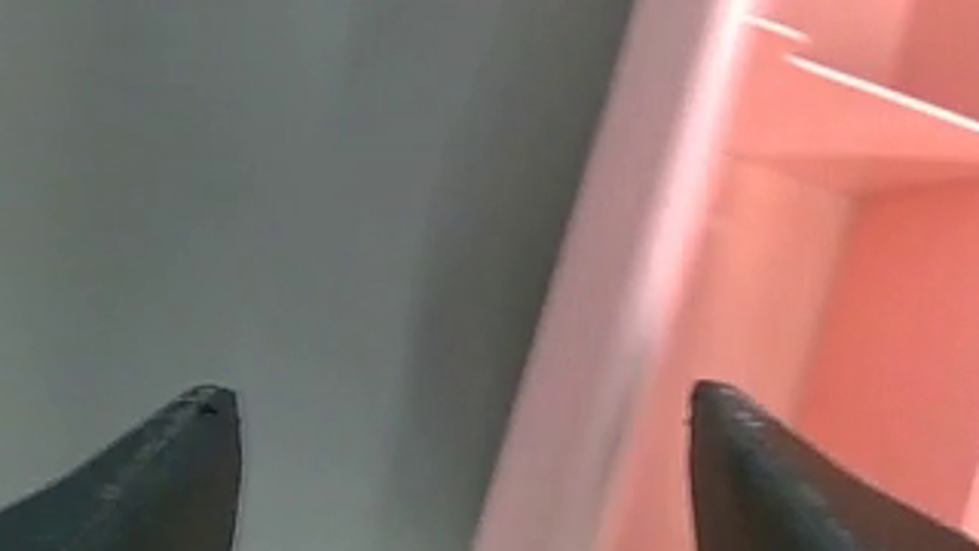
Which way is the pink tray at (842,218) from the fingertips, left or right, and how far? Tell me briefly.
About 7.6 cm to the right.
Approach-axis distance from fingertips to the pink tray, please. Tell me briefly.
I'd say 7.9 cm.
